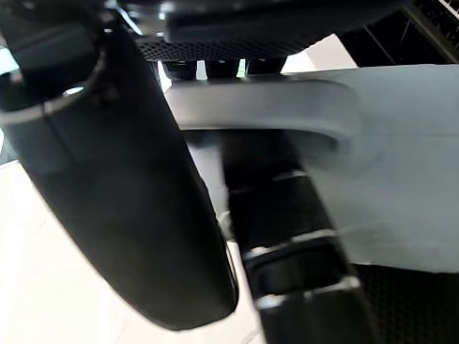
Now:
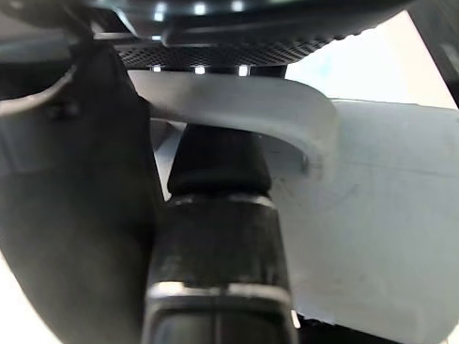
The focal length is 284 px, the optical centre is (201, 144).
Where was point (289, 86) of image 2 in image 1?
on the gripper
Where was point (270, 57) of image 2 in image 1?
on the gripper
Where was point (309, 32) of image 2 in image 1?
on the gripper
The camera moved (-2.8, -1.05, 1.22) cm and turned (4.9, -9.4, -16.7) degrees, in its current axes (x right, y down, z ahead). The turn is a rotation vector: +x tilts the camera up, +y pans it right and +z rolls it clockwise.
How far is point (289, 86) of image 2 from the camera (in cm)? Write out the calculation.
Same point in image 1: it moves with the camera, so can't triangulate
Depth by eye: about 7.3 cm
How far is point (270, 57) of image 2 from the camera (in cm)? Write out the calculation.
Same point in image 1: it moves with the camera, so can't triangulate
Depth by eye: about 6.8 cm
